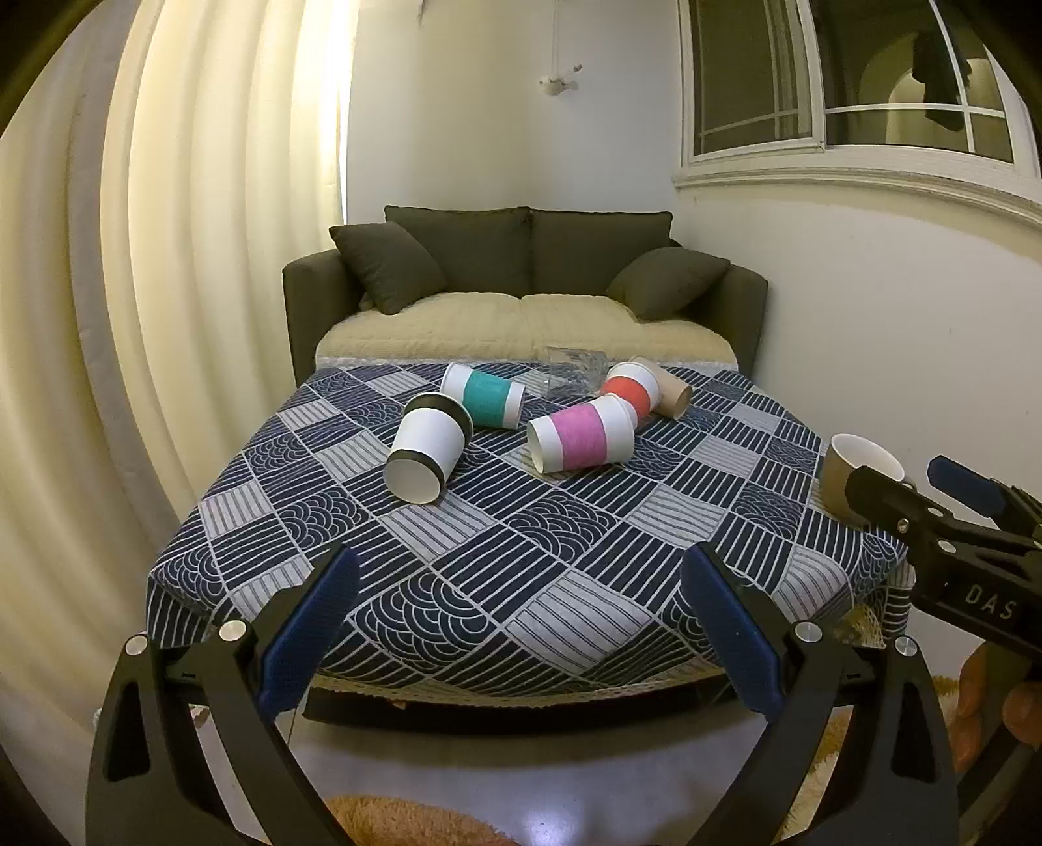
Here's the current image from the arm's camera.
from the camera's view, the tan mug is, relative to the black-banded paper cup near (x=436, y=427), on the right.
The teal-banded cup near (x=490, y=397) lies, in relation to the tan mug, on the left side of it in the image.
